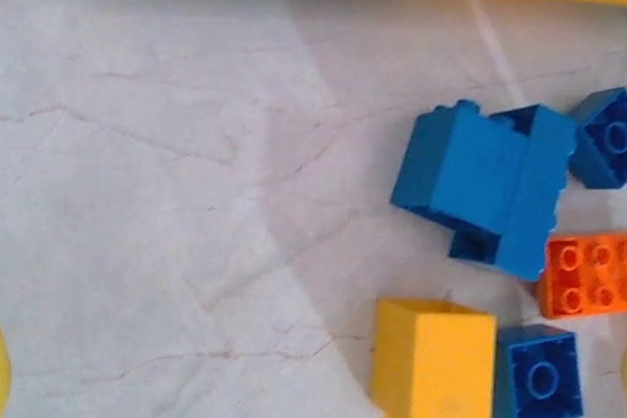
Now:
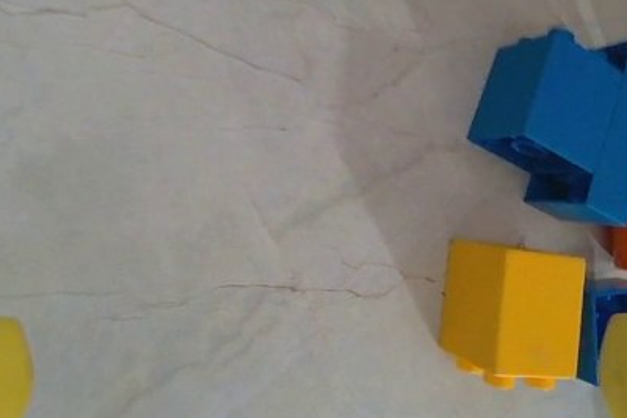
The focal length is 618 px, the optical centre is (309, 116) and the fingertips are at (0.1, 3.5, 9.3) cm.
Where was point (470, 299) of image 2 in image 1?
[390, 357]
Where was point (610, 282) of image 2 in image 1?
[537, 328]
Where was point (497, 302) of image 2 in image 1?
[410, 363]
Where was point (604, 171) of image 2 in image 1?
[511, 232]
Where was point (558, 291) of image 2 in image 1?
[469, 348]
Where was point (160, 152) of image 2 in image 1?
[97, 239]
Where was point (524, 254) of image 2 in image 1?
[434, 315]
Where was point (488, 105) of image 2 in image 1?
[407, 171]
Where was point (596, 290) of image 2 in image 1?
[517, 340]
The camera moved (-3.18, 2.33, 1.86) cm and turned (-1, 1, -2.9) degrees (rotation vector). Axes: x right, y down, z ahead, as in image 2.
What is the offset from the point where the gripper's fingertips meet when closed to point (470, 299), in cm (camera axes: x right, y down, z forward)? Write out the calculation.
Same point in image 1: (390, 357)
Lens distortion: small
With the camera's turn undone = (390, 357) rotated by (1, -1, 2.9) degrees = (367, 348)
Disparity in x = 367 - 470 = -103 px
Pixels from centre = 367 - 309 = 58 px
Depth = (focal length * move right - pixels from centre * move ahead) / disparity = (618 * (-3.18) - 58 * 1.86) / (-103) = (-1965.24 - 107.88) / (-103) = -2073.12 / (-103) = 20.1 cm
Right of the camera = (x - centre x) * depth / focal length = (470 - 309) * 20.1 / 618 = 5.2 cm
Down from the camera = (y - centre y) * depth / focal length = (299 - 116) * 20.1 / 618 = 6.0 cm
Offset = (right, down, depth) - fingertips = (5.2, 6.0, 20.1) - (0.1, 3.5, 9.3) = (5.1, 2.5, 10.8) cm
Between the fingers? no
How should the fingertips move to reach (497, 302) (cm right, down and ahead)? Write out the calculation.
Same point in image 1: (410, 363)
Lens distortion: small
With the camera's turn undone = (410, 363) rotated by (1, -1, 2.9) degrees = (386, 354)
Disparity in x = 386 - 497 = -111 px
Pixels from centre = 386 - 309 = 77 px
Depth = (focal length * move right - pixels from centre * move ahead) / disparity = (618 * (-3.18) - 77 * 1.86) / (-111) = (-1965.24 - 143.22) / (-111) = -2108.46 / (-111) = 19.0 cm
Right of the camera = (x - centre x) * depth / focal length = (497 - 309) * 19.0 / 618 = 5.8 cm
Down from the camera = (y - centre y) * depth / focal length = (302 - 116) * 19.0 / 618 = 5.7 cm
Offset = (right, down, depth) - fingertips = (5.8, 5.7, 19.0) - (0.1, 3.5, 9.3) = (5.7, 2.2, 9.7) cm
Between the fingers? no
